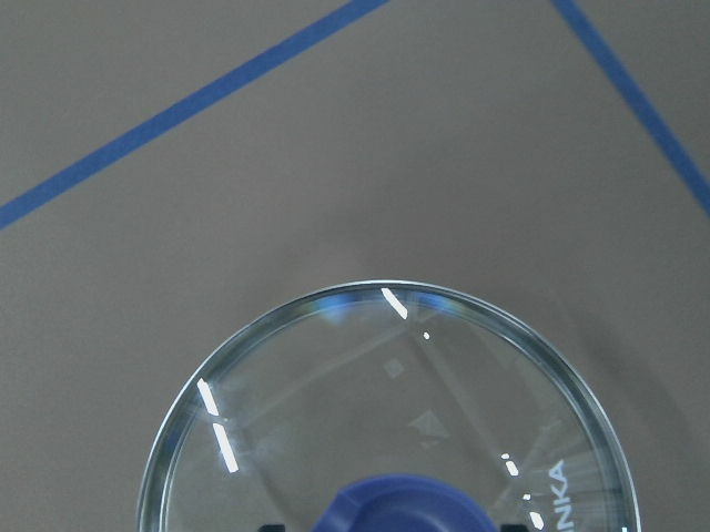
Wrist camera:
depth from camera for the point at 95,415
In millimeters, please. Number only.
Answer: 248
depth from camera for the point at 212,178
In millimeters, please. Number only.
Answer: 257
depth from camera for the point at 151,157
In millimeters, please. Number only.
Answer: 258
